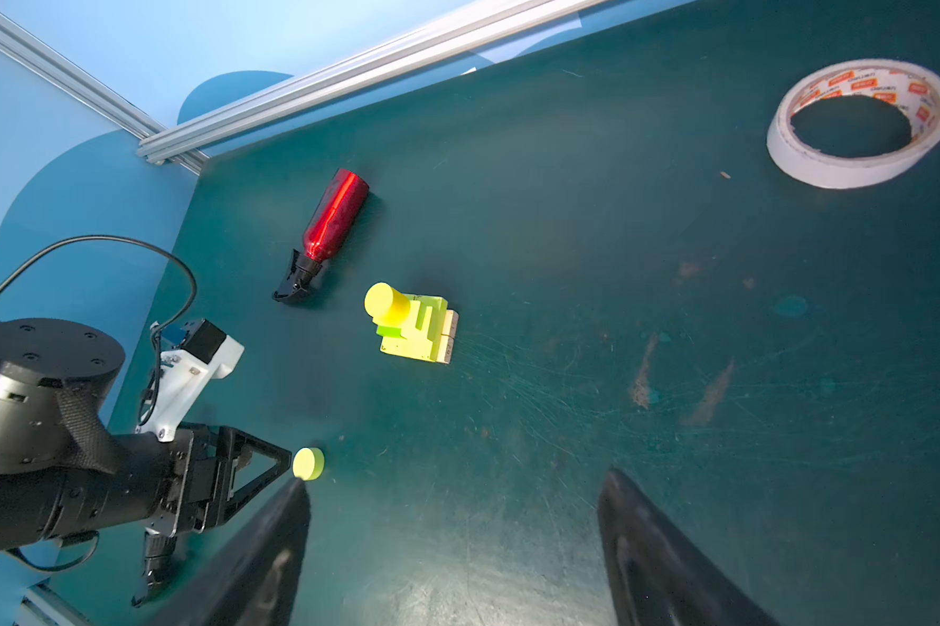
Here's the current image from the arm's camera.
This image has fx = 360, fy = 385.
### If the gripper drifted off the yellow cylinder at column 386, row 304 and ended up over the white tape roll, which way did it drift, left or right?
right

### If you rotated the image a half turn, which side of the yellow round block at column 309, row 460 would the white tape roll be on, left or right?
left

### Answer true or false: in the wrist camera view, the gripper is to the right of the yellow cylinder at column 386, row 304.
true

### If the gripper closed right now aiming at the yellow round block at column 309, row 460, on which side of the gripper, from the camera's view, would the yellow round block at column 309, row 460 be left behind, left or right?
left

